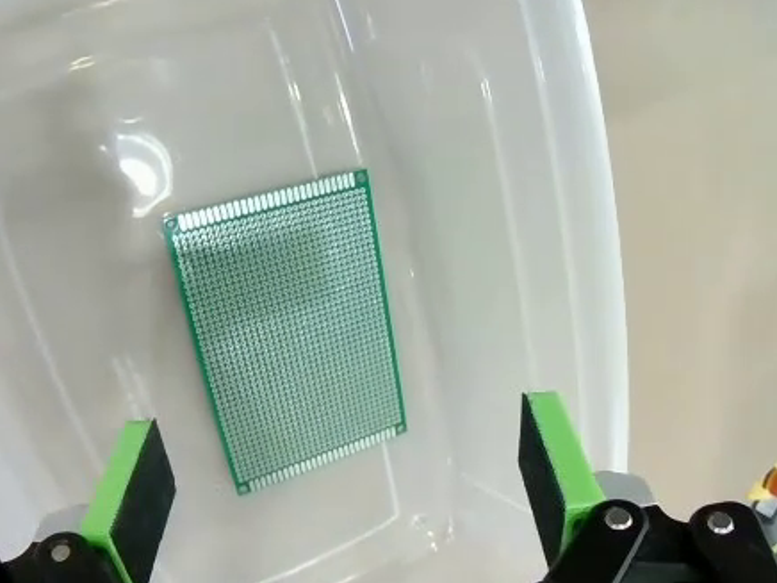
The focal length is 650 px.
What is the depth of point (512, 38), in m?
0.17
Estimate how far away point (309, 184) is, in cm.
24.4
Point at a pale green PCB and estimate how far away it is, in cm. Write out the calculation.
Pixel: (278, 268)
Opposite edges: (198, 357), (388, 309)
Size in pixels = sqrt((388 - 198)^2 + (357 - 309)^2) = 196 px
Actual size: about 8.1 cm
Depth = focal length * actual size / size in pixels = 650 * 8.1 / 196 = 26.9 cm
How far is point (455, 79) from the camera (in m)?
0.20
